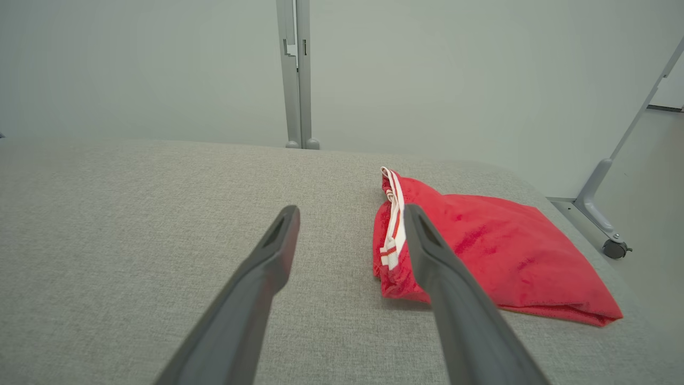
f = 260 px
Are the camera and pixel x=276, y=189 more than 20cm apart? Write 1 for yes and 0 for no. 1
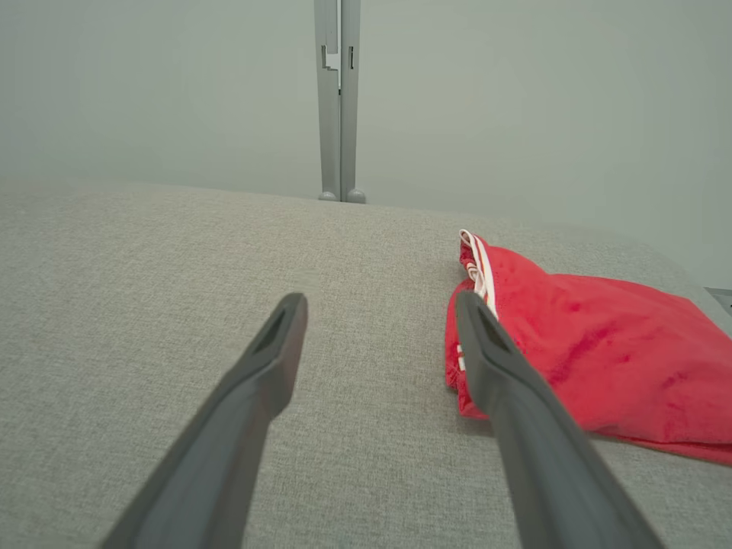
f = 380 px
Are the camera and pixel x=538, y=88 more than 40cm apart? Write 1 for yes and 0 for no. 1
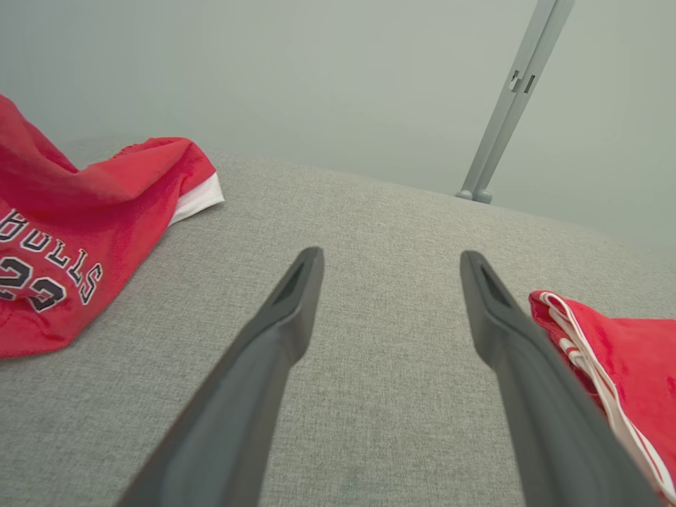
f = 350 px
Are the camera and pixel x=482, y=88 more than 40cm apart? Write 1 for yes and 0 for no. 1
